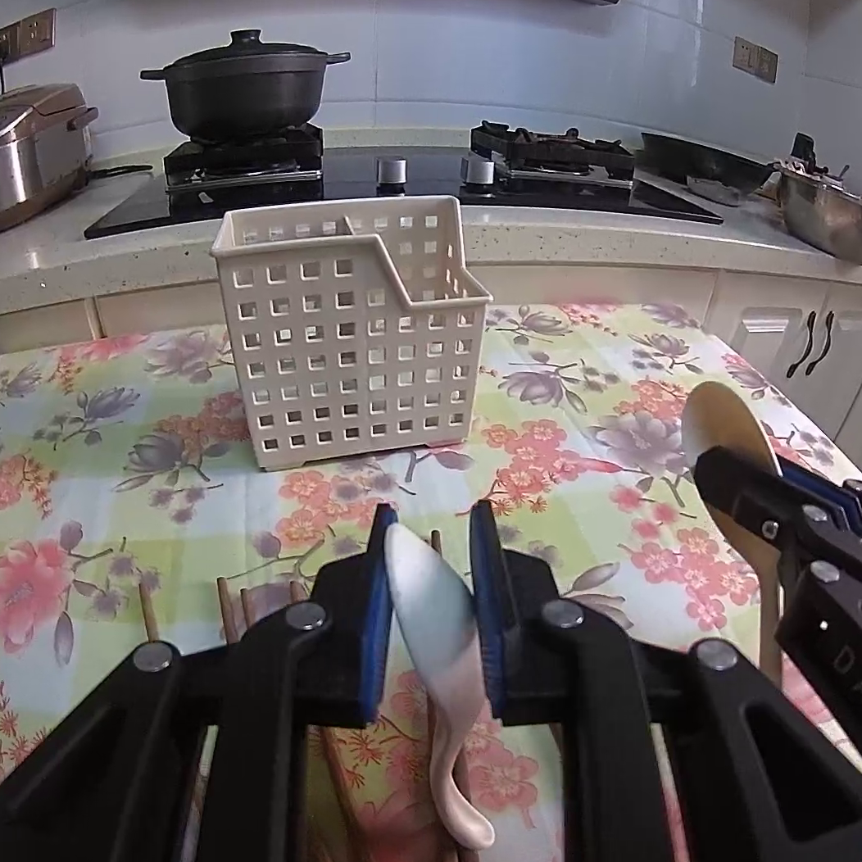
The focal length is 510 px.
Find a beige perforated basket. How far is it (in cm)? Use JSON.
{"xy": [356, 309], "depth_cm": 25.8}
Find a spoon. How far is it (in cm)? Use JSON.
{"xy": [429, 598], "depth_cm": 10.7}
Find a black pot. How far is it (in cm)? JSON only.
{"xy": [252, 88], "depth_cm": 50.8}
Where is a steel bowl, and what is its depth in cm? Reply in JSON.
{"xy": [835, 220], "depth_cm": 55.0}
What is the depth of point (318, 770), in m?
0.16
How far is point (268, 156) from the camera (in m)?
0.57
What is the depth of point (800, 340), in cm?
69.2
